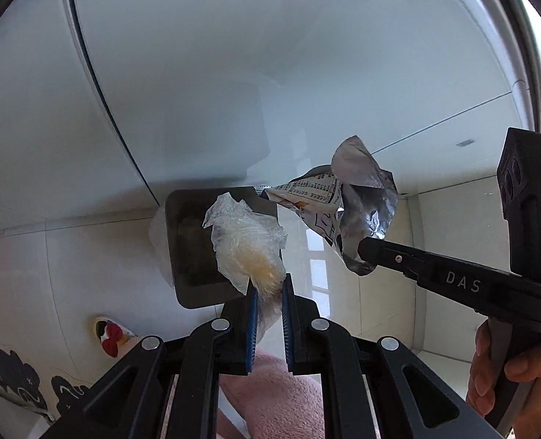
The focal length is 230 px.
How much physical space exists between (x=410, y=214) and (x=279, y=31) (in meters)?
1.220

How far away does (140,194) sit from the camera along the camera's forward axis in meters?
0.416

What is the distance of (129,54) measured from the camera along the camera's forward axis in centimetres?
9.0

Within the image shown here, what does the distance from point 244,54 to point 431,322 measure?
1.438 meters

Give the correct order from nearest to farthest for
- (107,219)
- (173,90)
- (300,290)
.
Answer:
(173,90) → (107,219) → (300,290)

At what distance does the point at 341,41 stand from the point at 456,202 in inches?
41.76

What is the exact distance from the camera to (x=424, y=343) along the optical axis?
3.265 feet

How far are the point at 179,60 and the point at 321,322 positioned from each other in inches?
6.44

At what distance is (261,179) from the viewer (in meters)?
0.461

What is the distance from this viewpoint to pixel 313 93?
17.2 cm

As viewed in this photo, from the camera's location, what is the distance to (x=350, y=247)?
161 millimetres

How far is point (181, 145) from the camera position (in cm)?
24.3

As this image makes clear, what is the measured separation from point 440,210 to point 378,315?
0.593 meters

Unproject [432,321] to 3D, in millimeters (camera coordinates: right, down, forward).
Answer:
(925, 575, 953)

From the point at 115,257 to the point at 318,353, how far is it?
701 mm

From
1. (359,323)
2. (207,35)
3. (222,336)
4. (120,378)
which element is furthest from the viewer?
(359,323)

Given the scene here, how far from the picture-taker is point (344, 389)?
4.4cm

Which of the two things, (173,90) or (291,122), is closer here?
(173,90)

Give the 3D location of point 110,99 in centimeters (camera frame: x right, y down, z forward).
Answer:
(-12.3, -9.4, 12.4)

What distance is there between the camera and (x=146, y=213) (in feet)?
2.015

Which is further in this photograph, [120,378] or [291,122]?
[291,122]

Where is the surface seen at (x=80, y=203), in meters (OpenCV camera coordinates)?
(-0.437, -0.039, 0.383)

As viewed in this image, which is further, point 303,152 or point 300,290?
point 300,290
